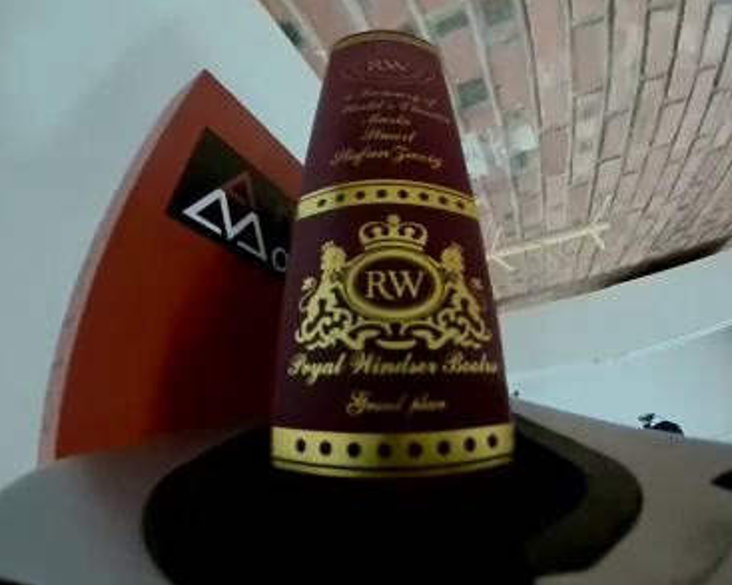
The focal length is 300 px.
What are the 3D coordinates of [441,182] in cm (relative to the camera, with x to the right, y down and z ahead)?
(2.7, -4.0, 10.3)

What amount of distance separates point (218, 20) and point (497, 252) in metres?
0.516

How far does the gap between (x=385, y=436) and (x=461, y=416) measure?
24 millimetres

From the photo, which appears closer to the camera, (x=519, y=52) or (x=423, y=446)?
(x=423, y=446)

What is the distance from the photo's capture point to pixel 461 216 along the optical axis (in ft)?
0.337

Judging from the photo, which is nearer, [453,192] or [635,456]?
[635,456]

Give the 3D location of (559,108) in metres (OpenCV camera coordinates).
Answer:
(0.294, -0.277, 0.355)

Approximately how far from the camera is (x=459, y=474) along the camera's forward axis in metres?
0.083

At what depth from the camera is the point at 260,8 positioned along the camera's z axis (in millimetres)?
230

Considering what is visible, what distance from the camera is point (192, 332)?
0.106m

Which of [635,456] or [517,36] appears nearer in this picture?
[635,456]

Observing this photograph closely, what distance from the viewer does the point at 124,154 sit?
0.123 meters

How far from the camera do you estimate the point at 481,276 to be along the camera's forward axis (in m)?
0.102

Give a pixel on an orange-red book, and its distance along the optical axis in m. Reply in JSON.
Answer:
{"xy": [150, 324], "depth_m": 0.092}

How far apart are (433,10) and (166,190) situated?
343 millimetres

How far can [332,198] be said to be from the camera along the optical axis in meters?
0.103

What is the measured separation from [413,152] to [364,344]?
0.233ft

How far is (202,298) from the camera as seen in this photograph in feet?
0.366
